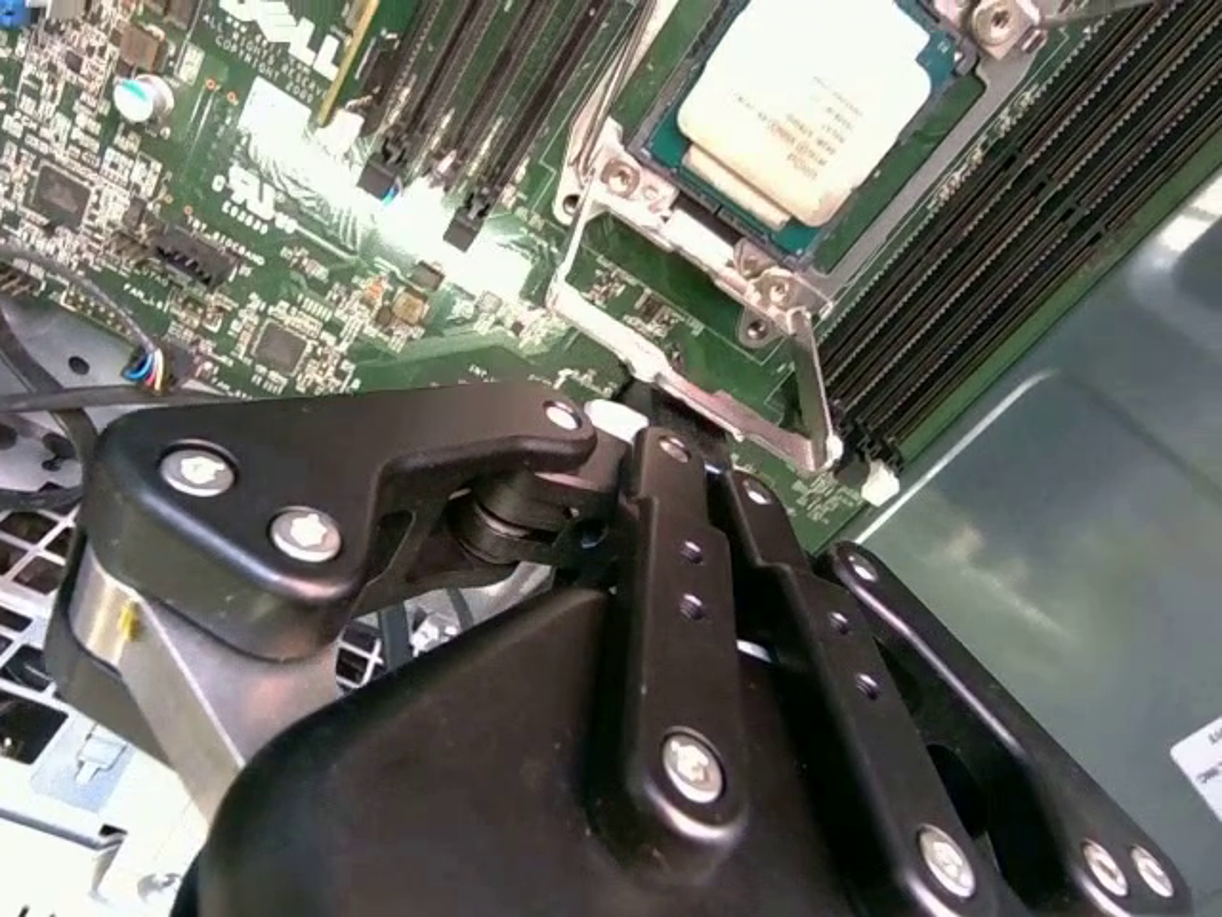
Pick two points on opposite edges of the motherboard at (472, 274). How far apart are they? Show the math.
Real span ≈ 25.7 cm
Edges: (81, 274), (1102, 274)
Span in pixels = 1102 − 81 = 1021 px
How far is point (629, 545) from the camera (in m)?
0.098
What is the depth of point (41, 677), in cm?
18.7
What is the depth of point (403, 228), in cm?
18.3
